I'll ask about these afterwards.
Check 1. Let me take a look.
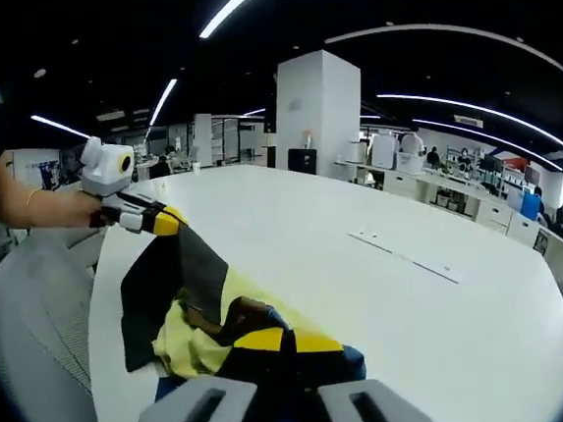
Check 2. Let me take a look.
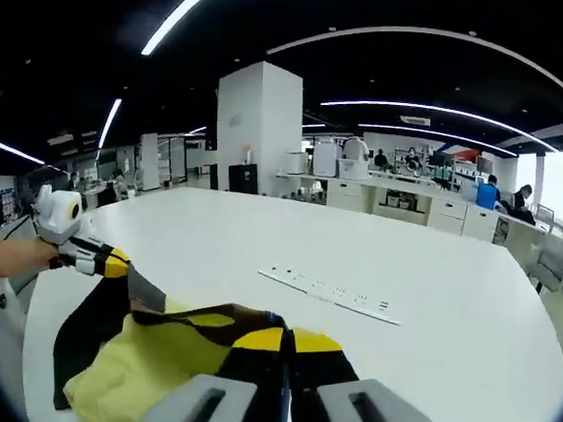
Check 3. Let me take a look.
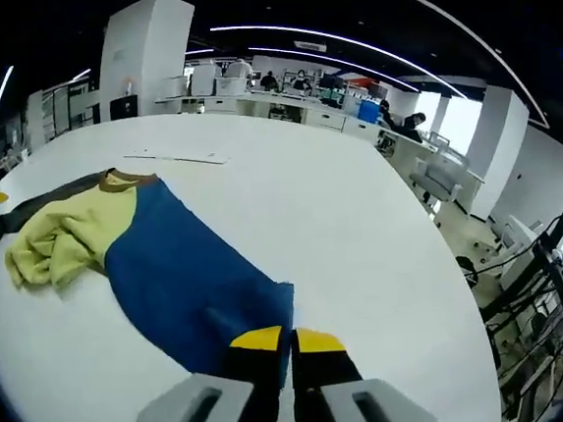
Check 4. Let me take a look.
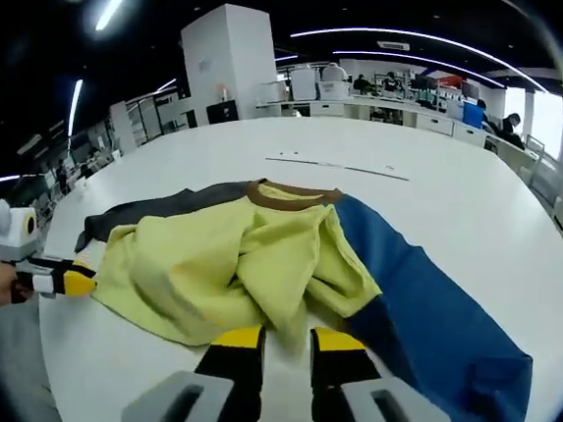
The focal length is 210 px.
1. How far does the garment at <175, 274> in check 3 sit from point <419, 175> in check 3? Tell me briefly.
roughly 2.50 m
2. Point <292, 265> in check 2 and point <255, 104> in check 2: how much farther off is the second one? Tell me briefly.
Point <255, 104> in check 2 sits 2.20 m further back.
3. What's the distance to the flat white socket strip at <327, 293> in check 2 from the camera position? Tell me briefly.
The depth is 0.34 m.
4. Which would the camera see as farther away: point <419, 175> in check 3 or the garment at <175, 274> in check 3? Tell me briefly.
point <419, 175> in check 3
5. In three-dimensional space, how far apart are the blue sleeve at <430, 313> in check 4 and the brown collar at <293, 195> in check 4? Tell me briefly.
I get 0.22 m.
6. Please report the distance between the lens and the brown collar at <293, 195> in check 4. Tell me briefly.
0.28 m.
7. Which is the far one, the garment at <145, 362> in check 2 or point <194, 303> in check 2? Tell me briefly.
Farther: point <194, 303> in check 2
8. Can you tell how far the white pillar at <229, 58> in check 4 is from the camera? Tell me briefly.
That's 2.14 m.
